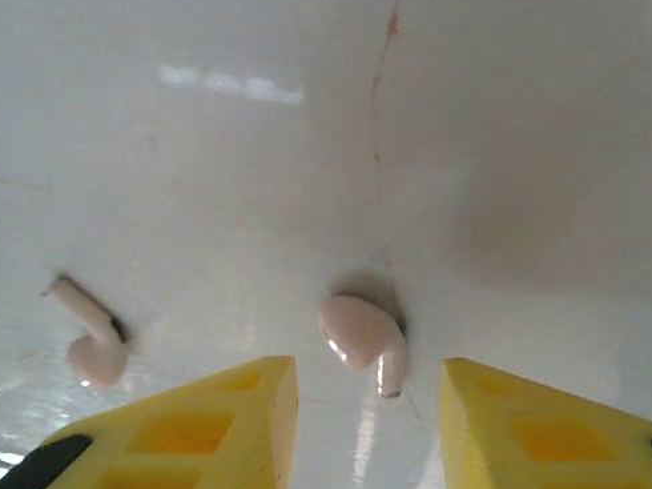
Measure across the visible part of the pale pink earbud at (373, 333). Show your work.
Real size ~ 1.4 cm
Opposite edges: (346, 365), (389, 316)
Size in pixels = sqrt((389 - 346)**2 + (365 - 316)**2) = 65 px
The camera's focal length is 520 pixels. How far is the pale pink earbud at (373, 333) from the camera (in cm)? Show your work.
Depth = focal length * real size / size in pixels = 520 * 1.4 / 65 = 11.2 cm
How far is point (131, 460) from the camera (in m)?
0.059
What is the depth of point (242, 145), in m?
0.097
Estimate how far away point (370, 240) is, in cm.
10.4
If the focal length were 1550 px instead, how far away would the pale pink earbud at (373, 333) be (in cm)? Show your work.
Depth = focal length * real size / size in pixels = 1550 * 1.4 / 65 = 33.4 cm
